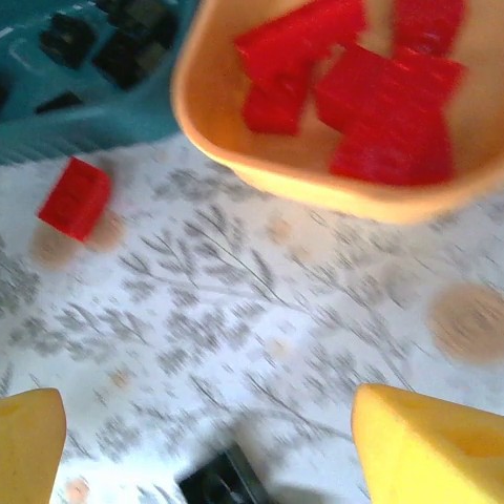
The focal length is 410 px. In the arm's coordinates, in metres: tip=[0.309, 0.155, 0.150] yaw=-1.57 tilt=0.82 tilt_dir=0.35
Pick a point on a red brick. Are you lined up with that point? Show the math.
Red brick: pixel (76, 198)
Spot straight below the gripper: (298, 395)
Error right in the image ≈ -0.129 m
Error up in the image ≈ 0.123 m
Image right, in the arm's axes = (cos(yaw), sin(yaw)) = (cos(-1.57), sin(-1.57)) = (0.001, -1.000)
Image up, in the arm's axes = (-sin(yaw), cos(yaw)) = (1.000, 0.001)
Move = error right · image right + error up · image up = -0.129 · (0.001, -1.000) + 0.123 · (1.000, 0.001) = (0.123, 0.129) m
Goal = tip + move = (0.309, 0.155) + (0.123, 0.129) = (0.432, 0.284) m
Length of the move = √(0.123² + 0.129²) = 0.178 m
Lined up (within 0.02 m)? 0.178 ≥ 0.02, so no
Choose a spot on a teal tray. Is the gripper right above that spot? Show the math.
Teal tray: pixel (23, 138)
Spot straight below the gripper: (298, 395)
Error right in the image ≈ -0.148 m
Error up in the image ≈ 0.155 m
Image right, in the arm's axes = (cos(yaw), sin(yaw)) = (cos(-1.57), sin(-1.57)) = (0.001, -1.000)
Image up, in the arm's axes = (-sin(yaw), cos(yaw)) = (1.000, 0.001)
Move = error right · image right + error up · image up = -0.148 · (0.001, -1.000) + 0.155 · (1.000, 0.001) = (0.155, 0.148) m
Goal = tip + move = (0.309, 0.155) + (0.155, 0.148) = (0.464, 0.303) m
Length of the move = √(0.155² + 0.148²) = 0.214 m
Lined up (within 0.02 m)? 0.214 ≥ 0.02, so no
